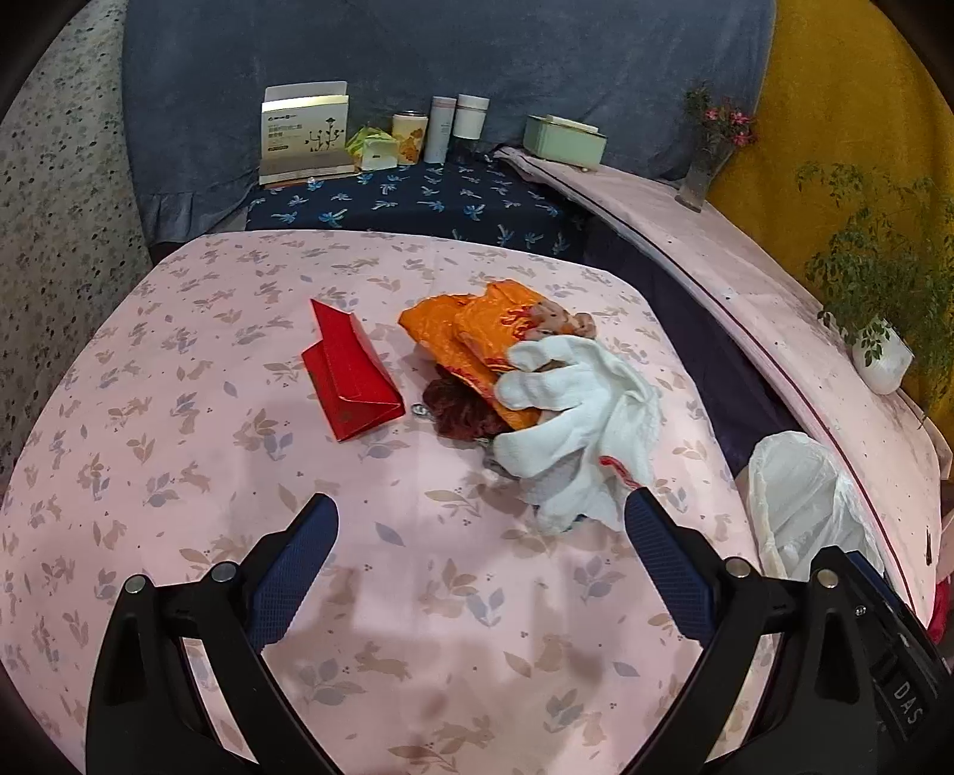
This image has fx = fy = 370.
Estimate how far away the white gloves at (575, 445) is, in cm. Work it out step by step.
Real span ~ 9.9 cm
Endpoints: (570, 526), (582, 337)
Apparent span = sqrt((582 - 570)**2 + (526 - 337)**2) = 189 px
Distance from the camera = focal length * real span / apparent span = 370 * 9.9 / 189 = 19.4 cm
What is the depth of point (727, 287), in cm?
45.2
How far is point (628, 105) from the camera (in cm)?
80.7
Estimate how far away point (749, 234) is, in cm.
90.0
